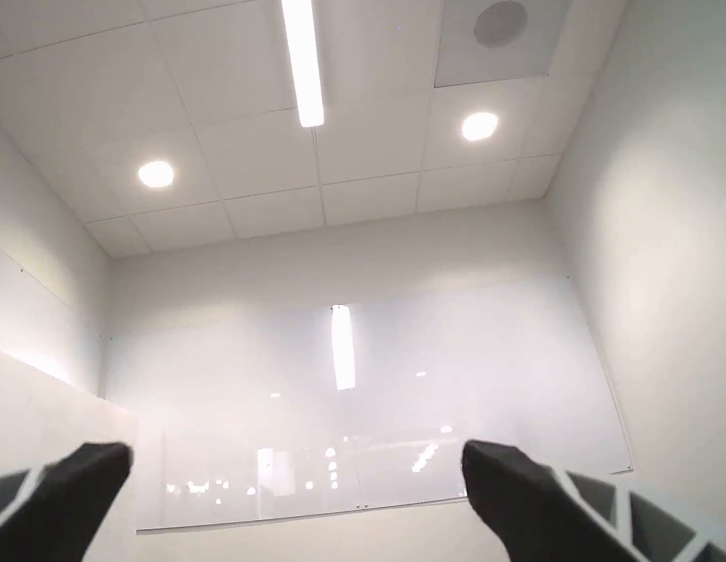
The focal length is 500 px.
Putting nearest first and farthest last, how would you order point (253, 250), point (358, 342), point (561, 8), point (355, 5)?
1. point (355, 5)
2. point (561, 8)
3. point (358, 342)
4. point (253, 250)

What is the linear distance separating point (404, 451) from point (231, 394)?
1.064m

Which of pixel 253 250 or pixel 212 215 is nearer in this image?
pixel 212 215

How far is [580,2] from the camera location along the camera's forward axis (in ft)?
7.268

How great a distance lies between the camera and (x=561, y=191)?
10.710ft

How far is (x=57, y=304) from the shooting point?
2.509m

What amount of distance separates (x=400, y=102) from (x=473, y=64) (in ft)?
1.302

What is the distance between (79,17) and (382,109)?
1.481 meters

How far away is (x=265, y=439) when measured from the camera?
275.6 centimetres

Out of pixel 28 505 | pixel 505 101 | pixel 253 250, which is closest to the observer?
pixel 28 505

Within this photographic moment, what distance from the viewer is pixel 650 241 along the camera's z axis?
2387mm

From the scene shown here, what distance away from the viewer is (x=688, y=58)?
1908 millimetres

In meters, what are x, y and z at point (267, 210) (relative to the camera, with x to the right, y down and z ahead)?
(-0.596, -0.466, 3.180)

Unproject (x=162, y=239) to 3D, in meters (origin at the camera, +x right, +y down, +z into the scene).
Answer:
(-1.331, -0.299, 3.240)

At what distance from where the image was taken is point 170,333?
307.3 centimetres

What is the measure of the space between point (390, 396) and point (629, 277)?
4.617 ft

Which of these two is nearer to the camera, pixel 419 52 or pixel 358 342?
pixel 419 52

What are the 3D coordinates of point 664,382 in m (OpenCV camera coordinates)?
(1.450, 0.466, 2.352)

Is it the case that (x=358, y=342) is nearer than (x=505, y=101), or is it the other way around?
(x=505, y=101)

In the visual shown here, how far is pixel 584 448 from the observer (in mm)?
2723

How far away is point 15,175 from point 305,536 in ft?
7.956

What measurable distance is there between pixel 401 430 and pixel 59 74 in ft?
8.194

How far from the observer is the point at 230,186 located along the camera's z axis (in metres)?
2.918
